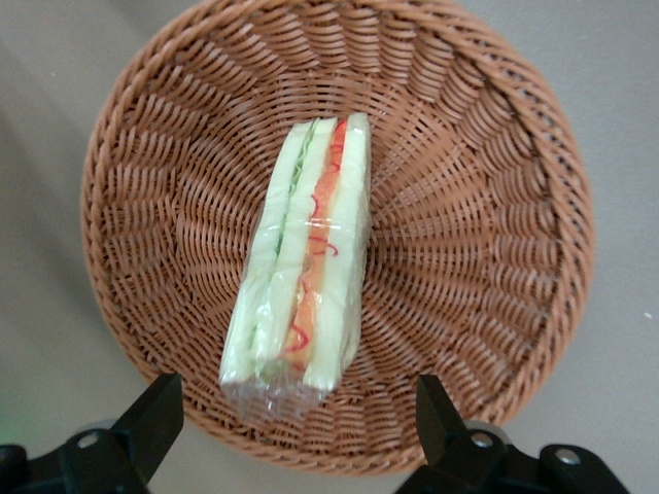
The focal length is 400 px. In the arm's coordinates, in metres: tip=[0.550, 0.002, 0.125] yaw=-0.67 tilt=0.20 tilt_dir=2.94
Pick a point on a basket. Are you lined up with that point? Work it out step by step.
Basket: at (479, 265)
Where the gripper would land: (302, 380)
Offset right in the picture ~ 0.086 m
Offset up in the picture ~ 0.019 m
Picture right, in the arm's axes = (cos(yaw), sin(yaw)) = (cos(-0.67), sin(-0.67)) = (0.784, -0.621)
Picture up, in the arm's axes = (-sin(yaw), cos(yaw)) = (0.621, 0.784)
Move = offset right * picture right + offset up * picture up = 0.086 * (0.784, -0.621) + 0.019 * (0.621, 0.784) = (0.079, -0.039) m
Target = tip + move = (0.550, 0.002) + (0.079, -0.039) = (0.629, -0.037) m
Length of the move = sqrt(0.079**2 + (-0.039)**2) = 0.088 m
Lined up (within 0.02 m)? 0.088 >= 0.02, so no
